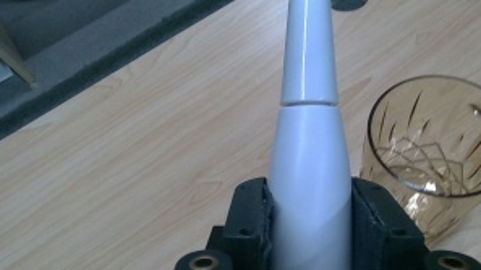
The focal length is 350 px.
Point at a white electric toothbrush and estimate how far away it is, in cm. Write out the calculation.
Pixel: (310, 212)
Opposite edges: (269, 187), (350, 187)
Apparent size = 350 - 269 = 81 px
True size ≈ 2.2 cm
Depth = focal length × true size / apparent size = 350 × 2.2 / 81 = 9.5 cm
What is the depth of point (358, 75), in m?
0.33
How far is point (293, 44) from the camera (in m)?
0.10
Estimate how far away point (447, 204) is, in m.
0.17
